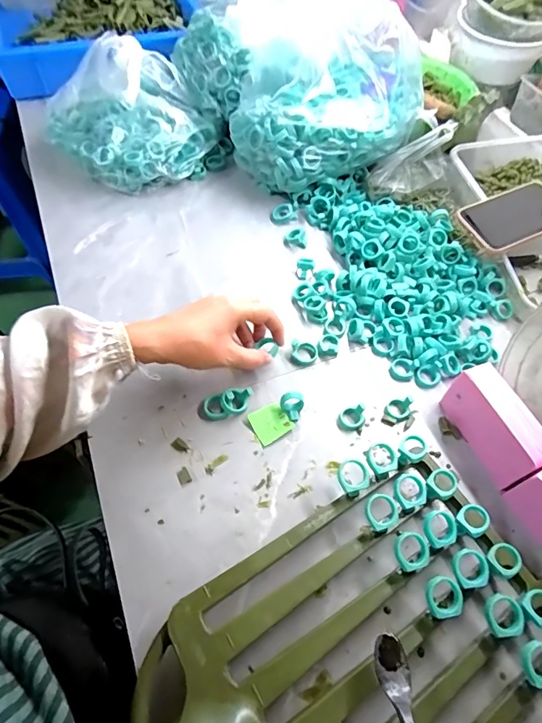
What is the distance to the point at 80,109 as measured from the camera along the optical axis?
645mm

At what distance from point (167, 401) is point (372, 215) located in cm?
35.4

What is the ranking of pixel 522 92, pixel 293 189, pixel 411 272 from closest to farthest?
1. pixel 411 272
2. pixel 293 189
3. pixel 522 92

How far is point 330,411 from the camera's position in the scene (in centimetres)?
46.7

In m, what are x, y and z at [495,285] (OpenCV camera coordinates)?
(0.297, -0.100, 0.567)

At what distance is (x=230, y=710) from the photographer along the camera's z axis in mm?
284

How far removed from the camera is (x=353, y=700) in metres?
0.301

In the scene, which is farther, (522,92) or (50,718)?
(522,92)

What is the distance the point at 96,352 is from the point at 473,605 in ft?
1.281

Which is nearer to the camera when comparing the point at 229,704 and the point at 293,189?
the point at 229,704

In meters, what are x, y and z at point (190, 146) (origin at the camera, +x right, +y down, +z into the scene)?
(-0.114, -0.307, 0.633)

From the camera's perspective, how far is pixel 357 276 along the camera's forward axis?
0.542 meters

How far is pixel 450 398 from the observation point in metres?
0.448

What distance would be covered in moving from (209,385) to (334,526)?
0.641 ft

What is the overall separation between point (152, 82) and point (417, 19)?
2.073 feet

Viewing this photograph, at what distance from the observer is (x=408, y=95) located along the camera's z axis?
0.594 metres

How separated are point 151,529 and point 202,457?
79 mm

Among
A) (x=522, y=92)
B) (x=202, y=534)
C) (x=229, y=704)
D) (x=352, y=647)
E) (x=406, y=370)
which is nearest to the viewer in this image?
(x=229, y=704)

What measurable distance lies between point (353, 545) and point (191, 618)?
143mm

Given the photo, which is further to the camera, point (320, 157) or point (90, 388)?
point (320, 157)

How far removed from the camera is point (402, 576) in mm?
359

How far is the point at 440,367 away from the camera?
485mm

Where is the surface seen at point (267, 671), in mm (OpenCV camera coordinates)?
(-2, 223, 306)
